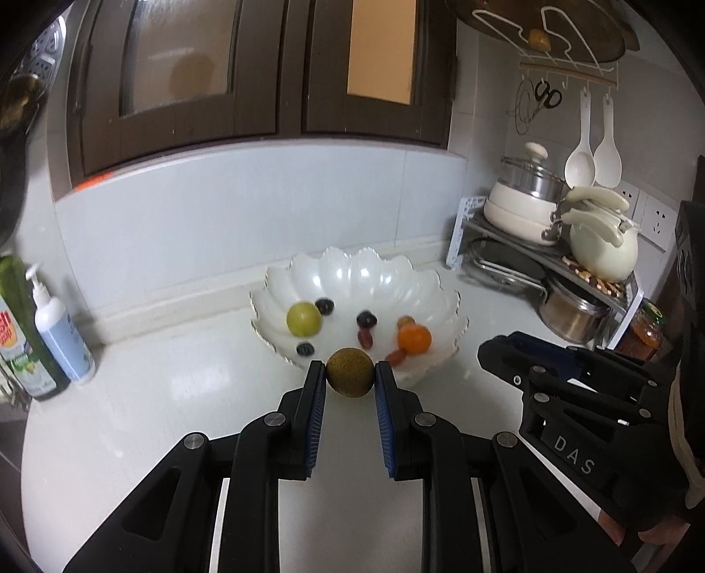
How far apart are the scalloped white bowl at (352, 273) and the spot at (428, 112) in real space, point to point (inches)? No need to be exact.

roughly 16 inches

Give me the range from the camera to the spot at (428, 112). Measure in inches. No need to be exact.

roughly 19 inches

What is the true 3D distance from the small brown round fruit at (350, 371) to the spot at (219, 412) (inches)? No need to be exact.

roughly 9 inches

